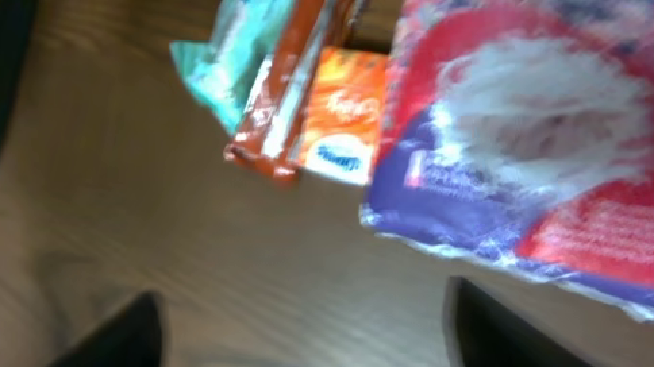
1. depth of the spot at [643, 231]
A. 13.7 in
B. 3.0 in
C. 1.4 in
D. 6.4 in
D
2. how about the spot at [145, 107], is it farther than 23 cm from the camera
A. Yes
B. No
A
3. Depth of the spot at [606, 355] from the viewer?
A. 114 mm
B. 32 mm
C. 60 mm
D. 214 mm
D
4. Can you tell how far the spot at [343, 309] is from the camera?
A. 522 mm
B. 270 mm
B
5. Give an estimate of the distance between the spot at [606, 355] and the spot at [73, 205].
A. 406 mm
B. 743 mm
A
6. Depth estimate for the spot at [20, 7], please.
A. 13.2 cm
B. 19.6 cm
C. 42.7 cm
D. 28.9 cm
C
